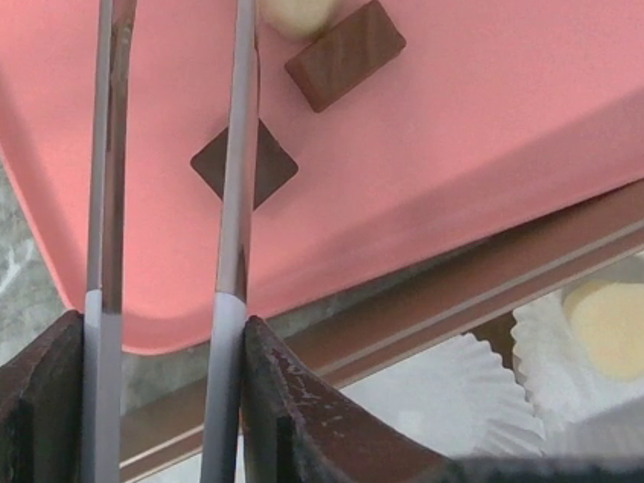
Depth of the spot at pixel x=73, y=381 from the viewer?

about 11.3 cm

From the camera, how far is the spot at pixel x=518, y=163?

about 24.6 cm

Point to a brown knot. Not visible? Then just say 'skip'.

skip

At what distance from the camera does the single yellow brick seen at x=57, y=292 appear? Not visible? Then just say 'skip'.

skip

Point to any tray. Not visible? Then just say 'skip'.

x=541, y=46

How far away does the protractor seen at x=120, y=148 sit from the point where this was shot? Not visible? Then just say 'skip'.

skip

